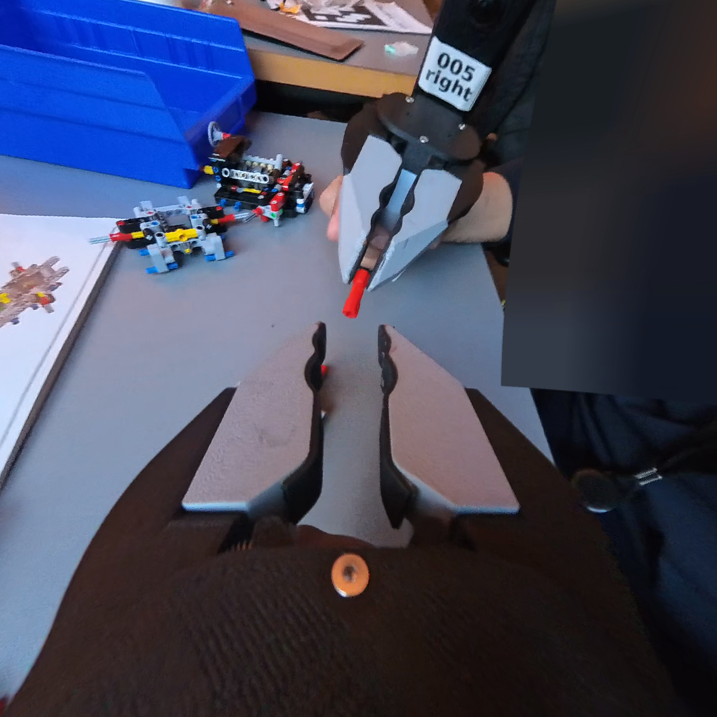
What's the 3D distance the blue bin at (x=100, y=83) to the red pin at (x=355, y=292)?
(1) 10.8 cm
(2) 31.2 cm
(3) 18.3 cm
(2)
how far away is the open instruction booklet at (x=27, y=306) from the camera in this shot
(1) 42.6 cm
(2) 12.2 cm
(3) 79.7 cm
(4) 22.7 cm
(4)
Tell me how much more distant pixel (x=86, y=94) is than the red pin at (x=355, y=292).
(1) 23.6 cm
(2) 11.6 cm
(2)
is the blue bin at (x=100, y=83) further away than 50 cm from cam
(1) No
(2) Yes
(1)
